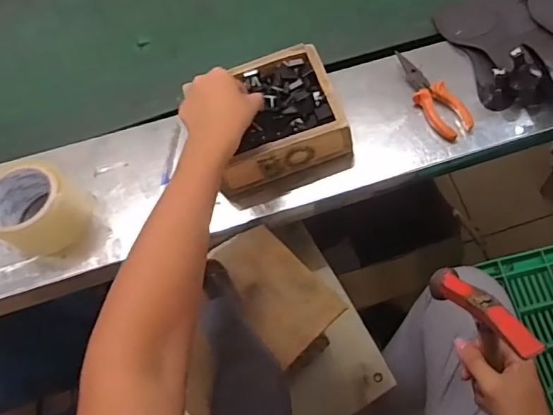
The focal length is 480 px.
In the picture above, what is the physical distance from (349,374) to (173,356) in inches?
12.03

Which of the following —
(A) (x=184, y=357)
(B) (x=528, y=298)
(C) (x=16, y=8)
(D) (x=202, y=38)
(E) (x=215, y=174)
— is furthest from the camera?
(C) (x=16, y=8)

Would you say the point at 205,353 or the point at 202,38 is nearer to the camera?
the point at 205,353

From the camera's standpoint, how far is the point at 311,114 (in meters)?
0.614

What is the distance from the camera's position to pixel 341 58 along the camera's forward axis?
703 mm

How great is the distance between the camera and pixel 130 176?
68.8cm

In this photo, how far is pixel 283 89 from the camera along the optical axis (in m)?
0.629

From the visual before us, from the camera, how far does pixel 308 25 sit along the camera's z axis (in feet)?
2.488

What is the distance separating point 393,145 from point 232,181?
223 mm

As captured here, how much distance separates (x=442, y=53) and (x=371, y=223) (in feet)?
2.007

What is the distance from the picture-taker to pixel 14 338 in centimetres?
134.0

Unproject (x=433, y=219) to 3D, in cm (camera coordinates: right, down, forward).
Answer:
(39.5, 3.1, 114.8)

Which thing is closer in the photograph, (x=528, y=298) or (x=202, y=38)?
(x=528, y=298)

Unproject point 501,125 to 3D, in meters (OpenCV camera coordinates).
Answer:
(0.302, -0.111, 0.597)

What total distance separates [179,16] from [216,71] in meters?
0.313

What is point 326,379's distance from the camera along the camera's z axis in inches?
24.53

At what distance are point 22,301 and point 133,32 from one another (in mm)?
498

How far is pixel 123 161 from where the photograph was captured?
2.286ft

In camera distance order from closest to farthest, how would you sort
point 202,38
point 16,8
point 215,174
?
point 215,174, point 202,38, point 16,8

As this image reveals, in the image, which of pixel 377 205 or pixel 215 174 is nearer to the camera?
pixel 215 174

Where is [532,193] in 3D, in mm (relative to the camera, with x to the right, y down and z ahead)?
(796, -43, 1359)

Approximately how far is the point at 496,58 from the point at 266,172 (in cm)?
34.5

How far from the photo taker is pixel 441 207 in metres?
1.112
